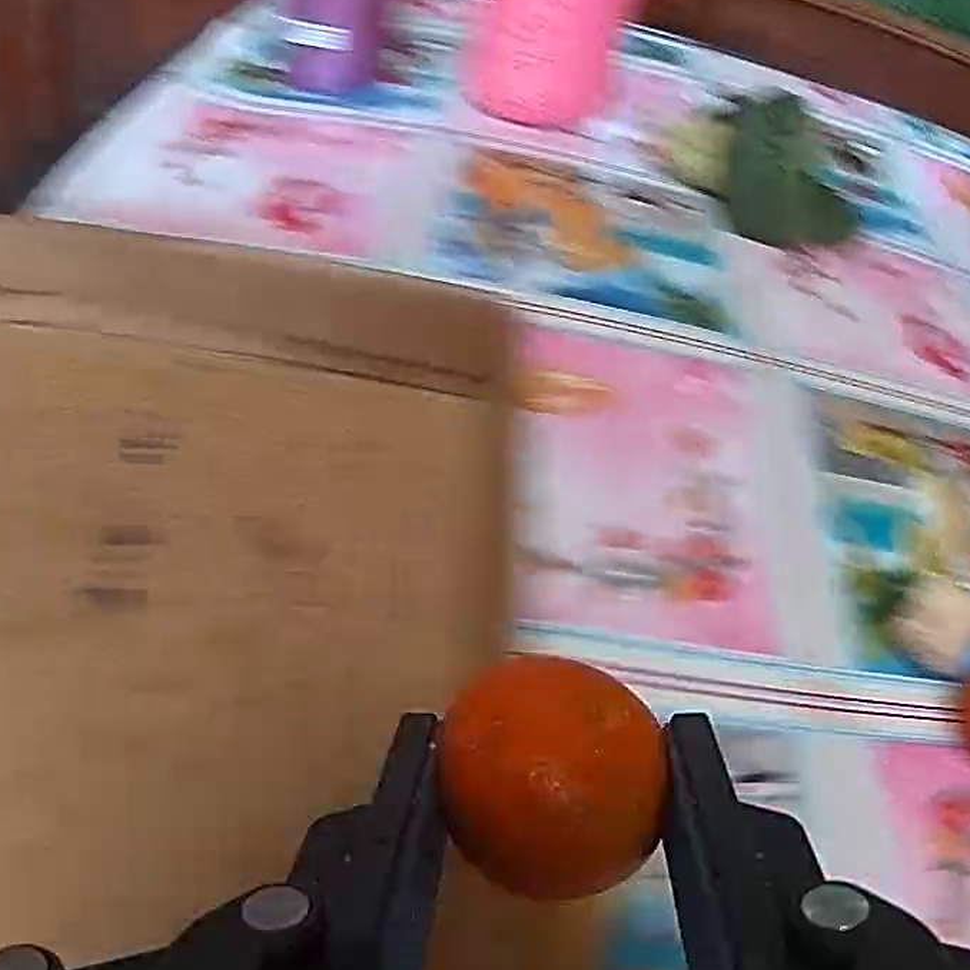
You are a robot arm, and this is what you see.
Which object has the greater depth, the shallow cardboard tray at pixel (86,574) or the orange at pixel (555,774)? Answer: I'd go with the shallow cardboard tray.
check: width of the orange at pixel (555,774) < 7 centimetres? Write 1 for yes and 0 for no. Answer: 1
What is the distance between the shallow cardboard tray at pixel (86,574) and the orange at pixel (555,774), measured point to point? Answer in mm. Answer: Estimated: 152 millimetres.
